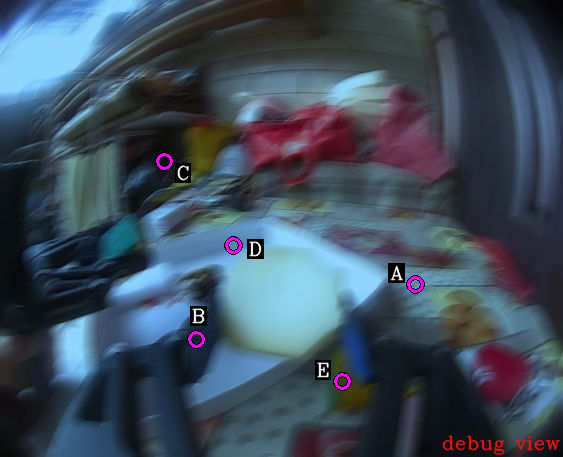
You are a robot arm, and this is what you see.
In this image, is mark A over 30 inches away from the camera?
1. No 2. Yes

1. No

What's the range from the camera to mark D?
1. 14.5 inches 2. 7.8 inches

1. 14.5 inches

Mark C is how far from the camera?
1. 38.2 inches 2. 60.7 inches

1. 38.2 inches

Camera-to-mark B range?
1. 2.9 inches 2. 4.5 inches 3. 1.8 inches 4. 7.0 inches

1. 2.9 inches

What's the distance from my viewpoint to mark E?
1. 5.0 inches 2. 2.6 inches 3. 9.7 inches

1. 5.0 inches

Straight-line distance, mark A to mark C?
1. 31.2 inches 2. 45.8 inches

2. 45.8 inches

